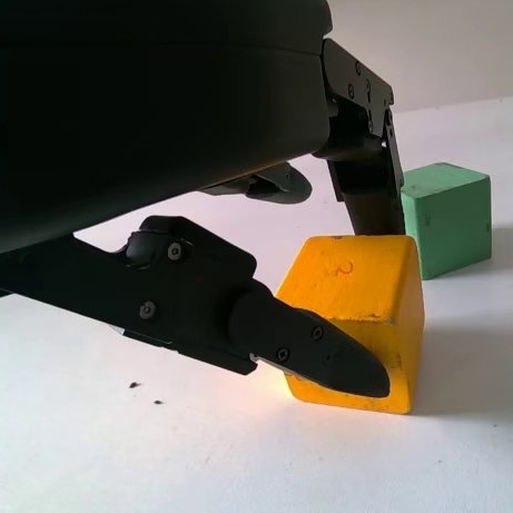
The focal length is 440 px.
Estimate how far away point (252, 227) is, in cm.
35.7
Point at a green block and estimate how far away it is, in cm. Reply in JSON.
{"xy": [444, 196], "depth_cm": 20.9}
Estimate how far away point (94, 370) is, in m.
0.218
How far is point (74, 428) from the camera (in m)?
0.184
